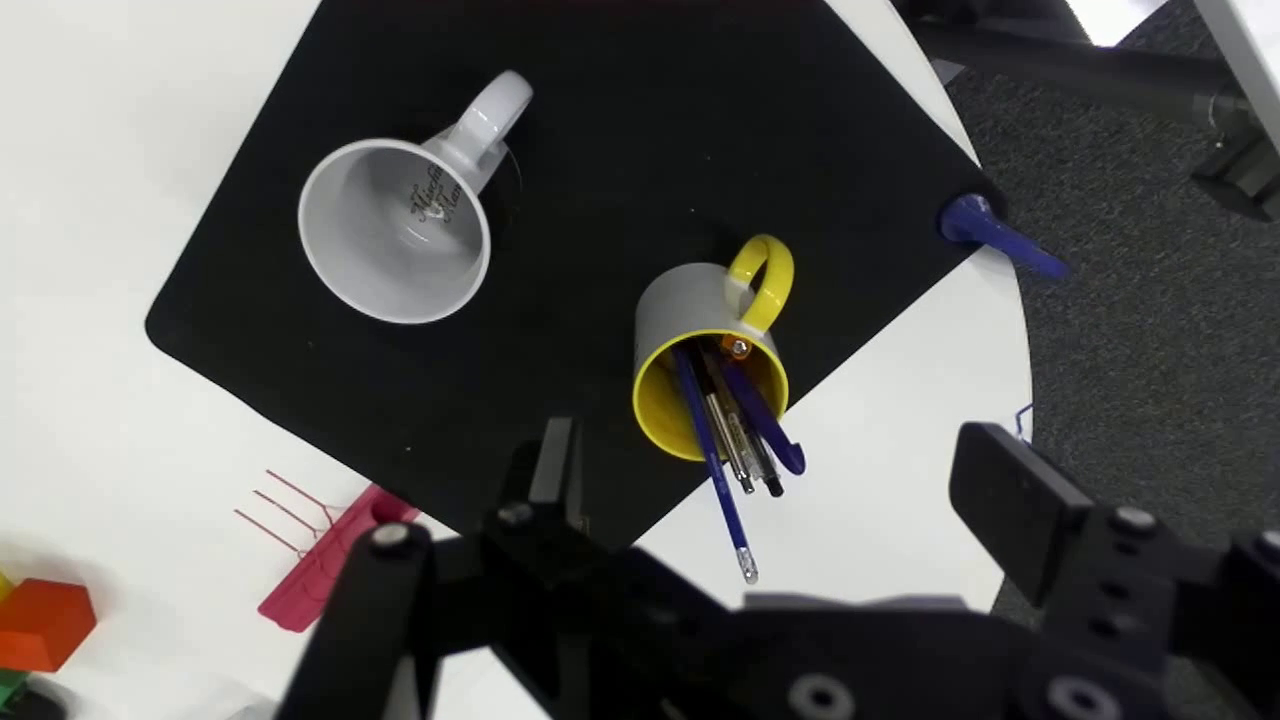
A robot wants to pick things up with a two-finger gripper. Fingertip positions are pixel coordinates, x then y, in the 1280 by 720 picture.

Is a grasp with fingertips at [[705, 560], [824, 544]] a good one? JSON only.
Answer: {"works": false, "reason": "off_balance"}

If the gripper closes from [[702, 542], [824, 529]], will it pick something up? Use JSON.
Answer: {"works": false, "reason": "off_balance"}

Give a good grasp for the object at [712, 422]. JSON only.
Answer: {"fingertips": [[623, 353], [792, 350]]}

